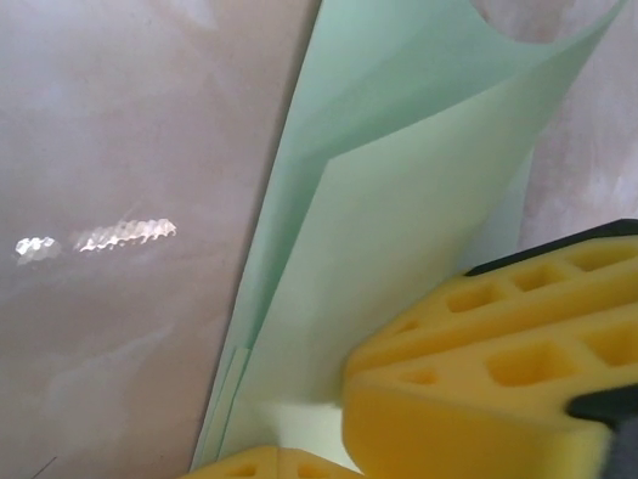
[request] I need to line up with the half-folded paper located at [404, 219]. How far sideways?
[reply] That's 2.8cm right.
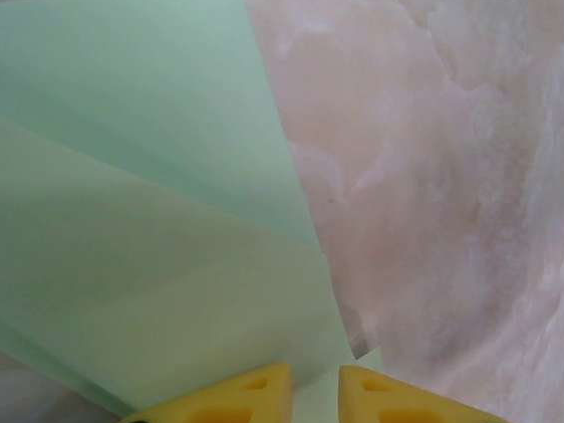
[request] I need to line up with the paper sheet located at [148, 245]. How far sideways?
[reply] That's 3.1cm left.
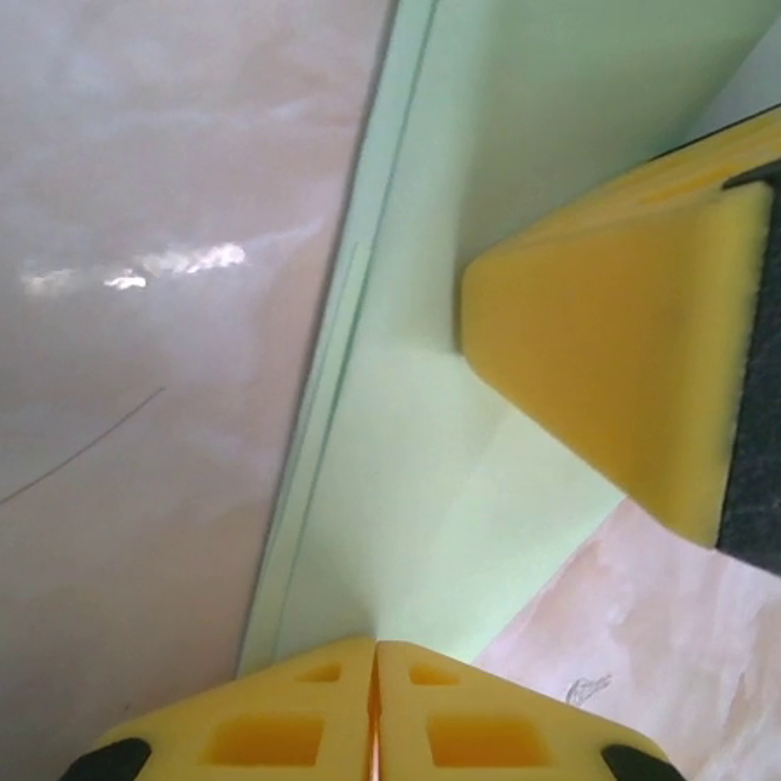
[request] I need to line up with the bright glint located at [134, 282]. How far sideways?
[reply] That's 2.4cm left.
